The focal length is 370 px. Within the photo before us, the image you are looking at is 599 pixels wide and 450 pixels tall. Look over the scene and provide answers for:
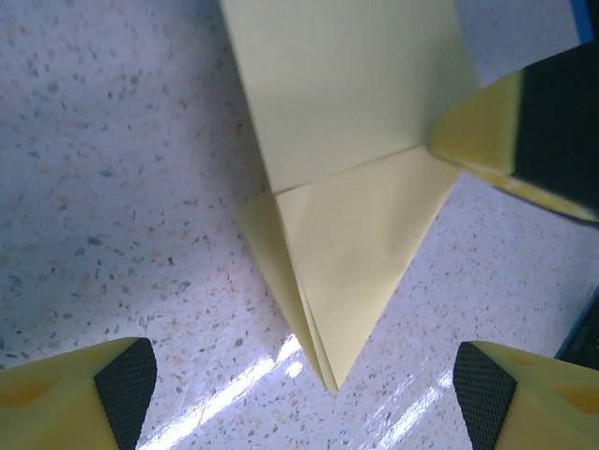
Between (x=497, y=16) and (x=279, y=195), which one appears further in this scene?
(x=497, y=16)

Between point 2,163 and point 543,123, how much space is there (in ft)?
0.591

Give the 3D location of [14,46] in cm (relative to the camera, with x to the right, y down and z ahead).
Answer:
(-10.0, -6.3, 12.7)

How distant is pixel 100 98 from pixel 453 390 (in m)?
0.269

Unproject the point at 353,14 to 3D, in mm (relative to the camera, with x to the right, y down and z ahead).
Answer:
(22, -85, 147)

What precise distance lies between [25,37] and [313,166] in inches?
4.46

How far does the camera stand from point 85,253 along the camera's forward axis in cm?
13.5

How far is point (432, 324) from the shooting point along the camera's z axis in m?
0.244

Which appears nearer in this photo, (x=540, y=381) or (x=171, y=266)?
(x=540, y=381)

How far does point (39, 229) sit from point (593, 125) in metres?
0.185

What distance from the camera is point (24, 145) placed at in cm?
12.7

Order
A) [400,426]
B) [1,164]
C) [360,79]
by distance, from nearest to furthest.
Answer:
1. [1,164]
2. [360,79]
3. [400,426]

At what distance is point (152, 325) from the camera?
0.146 meters

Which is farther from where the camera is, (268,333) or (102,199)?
(268,333)

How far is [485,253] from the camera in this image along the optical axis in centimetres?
28.8

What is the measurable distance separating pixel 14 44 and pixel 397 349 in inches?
9.16

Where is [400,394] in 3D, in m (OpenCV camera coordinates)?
(0.061, 0.103, 0.221)

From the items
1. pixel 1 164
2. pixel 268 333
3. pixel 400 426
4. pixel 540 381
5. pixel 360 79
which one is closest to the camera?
pixel 540 381

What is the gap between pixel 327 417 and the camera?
189 mm

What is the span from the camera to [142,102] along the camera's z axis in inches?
5.90

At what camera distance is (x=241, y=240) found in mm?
171

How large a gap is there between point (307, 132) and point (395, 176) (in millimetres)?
41

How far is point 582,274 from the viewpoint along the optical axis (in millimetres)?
396
